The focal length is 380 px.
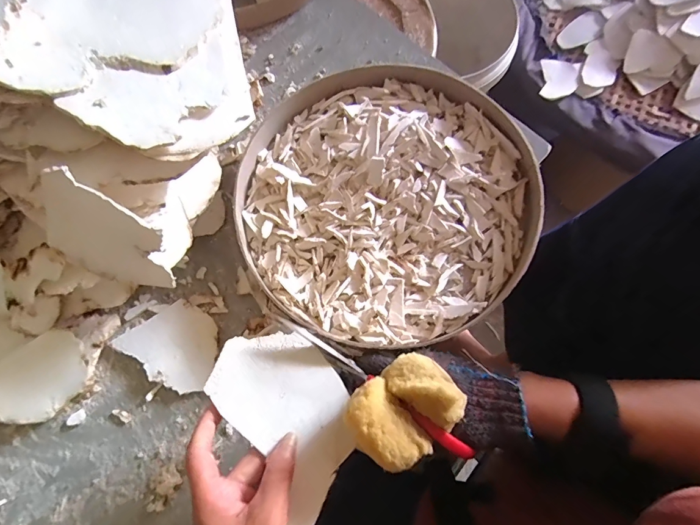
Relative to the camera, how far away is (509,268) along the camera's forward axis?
382mm

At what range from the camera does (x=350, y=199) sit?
1.290ft

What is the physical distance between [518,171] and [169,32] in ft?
1.15

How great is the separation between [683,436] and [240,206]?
1.330 feet

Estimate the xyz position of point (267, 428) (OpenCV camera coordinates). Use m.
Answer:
(-0.064, 0.130, 0.298)

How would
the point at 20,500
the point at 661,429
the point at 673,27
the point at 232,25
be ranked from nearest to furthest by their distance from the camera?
1. the point at 661,429
2. the point at 232,25
3. the point at 20,500
4. the point at 673,27

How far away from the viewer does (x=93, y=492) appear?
1.185 feet

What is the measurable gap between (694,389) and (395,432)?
0.20 m

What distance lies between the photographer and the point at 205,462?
0.28 metres

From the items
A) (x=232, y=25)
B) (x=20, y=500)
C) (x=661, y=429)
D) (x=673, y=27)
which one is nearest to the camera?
(x=661, y=429)

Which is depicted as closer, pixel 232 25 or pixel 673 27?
pixel 232 25

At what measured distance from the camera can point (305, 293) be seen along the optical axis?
384 millimetres

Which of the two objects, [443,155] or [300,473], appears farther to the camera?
[443,155]

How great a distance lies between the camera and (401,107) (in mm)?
428

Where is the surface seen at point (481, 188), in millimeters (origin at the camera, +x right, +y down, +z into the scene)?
(136, -76, 394)

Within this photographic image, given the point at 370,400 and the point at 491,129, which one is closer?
the point at 370,400

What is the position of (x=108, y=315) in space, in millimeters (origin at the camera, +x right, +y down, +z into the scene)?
(-258, 57, 407)

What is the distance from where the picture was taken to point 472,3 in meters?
0.78

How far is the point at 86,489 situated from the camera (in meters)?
0.36

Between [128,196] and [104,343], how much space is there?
17.6 cm

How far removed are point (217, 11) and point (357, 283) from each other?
26.1cm

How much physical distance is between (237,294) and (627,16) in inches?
33.61

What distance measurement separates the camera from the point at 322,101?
446mm
